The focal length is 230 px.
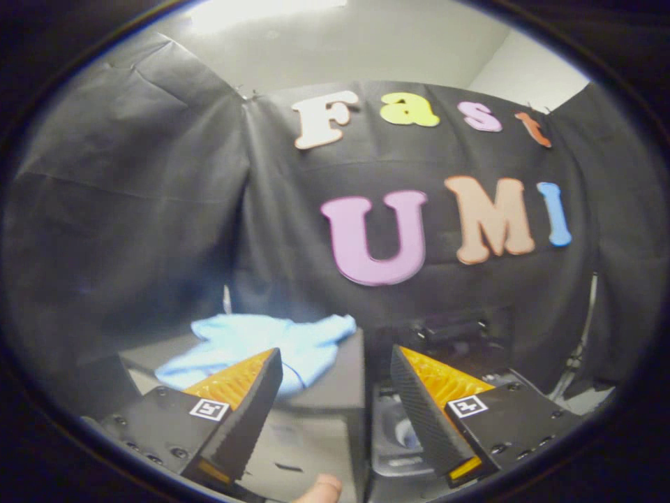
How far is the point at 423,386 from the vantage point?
85 mm

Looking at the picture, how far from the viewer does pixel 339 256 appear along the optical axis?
686mm

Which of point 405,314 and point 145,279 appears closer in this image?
point 145,279

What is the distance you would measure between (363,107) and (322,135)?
216 millimetres

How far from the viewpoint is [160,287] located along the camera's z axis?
40.7cm

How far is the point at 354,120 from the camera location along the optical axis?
70.3 cm

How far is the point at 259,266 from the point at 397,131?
699mm

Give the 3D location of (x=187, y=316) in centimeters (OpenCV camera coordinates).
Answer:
(-38.6, 18.7, 48.3)

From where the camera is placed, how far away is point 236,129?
682 mm

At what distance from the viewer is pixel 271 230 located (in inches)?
27.79

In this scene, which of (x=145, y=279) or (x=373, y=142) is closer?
(x=145, y=279)

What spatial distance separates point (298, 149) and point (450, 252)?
0.64 m

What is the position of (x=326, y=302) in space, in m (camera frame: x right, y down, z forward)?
(-0.027, 0.180, 0.687)

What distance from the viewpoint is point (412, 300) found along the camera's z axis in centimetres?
64.4

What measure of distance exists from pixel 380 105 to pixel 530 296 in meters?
0.98

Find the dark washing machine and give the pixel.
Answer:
(403, 433)

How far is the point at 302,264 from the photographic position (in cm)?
70.2
